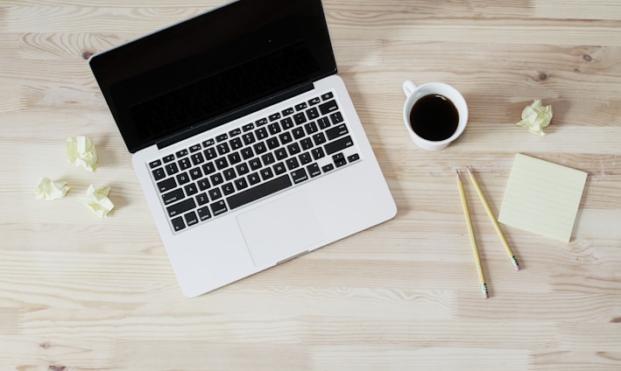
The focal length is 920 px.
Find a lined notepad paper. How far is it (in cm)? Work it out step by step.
Location: (542, 197)
Edge pixels: (508, 182), (576, 213)
Size in the image = sqrt((576 - 508)**2 + (213 - 182)**2) = 75 px
True size ~ 10.6 cm
Distance = focal length * true size / size in the image = 920 * 10.6 / 75 = 130.0 cm
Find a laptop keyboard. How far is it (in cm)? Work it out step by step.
Location: (254, 162)
Edge pixels: (161, 199), (345, 125)
Size in the image = sqrt((345 - 161)**2 + (199 - 125)**2) = 198 px
True size ~ 27.6 cm
Distance = focal length * true size / size in the image = 920 * 27.6 / 198 = 128.2 cm
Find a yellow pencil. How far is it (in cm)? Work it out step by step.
Location: (472, 237)
Edge pixels: (456, 169), (486, 297)
Size in the image = sqrt((486 - 456)**2 + (297 - 169)**2) = 131 px
True size ~ 18.4 cm
Distance = focal length * true size / size in the image = 920 * 18.4 / 131 = 129.2 cm
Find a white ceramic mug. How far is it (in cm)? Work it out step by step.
Location: (433, 90)
Edge pixels: (408, 80), (450, 143)
Size in the image = sqrt((450 - 408)**2 + (143 - 80)**2) = 76 px
True size ~ 10.5 cm
Distance = focal length * true size / size in the image = 920 * 10.5 / 76 = 127.1 cm
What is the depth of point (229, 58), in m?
1.271
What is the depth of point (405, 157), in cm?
131.4
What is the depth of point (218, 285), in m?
1.276
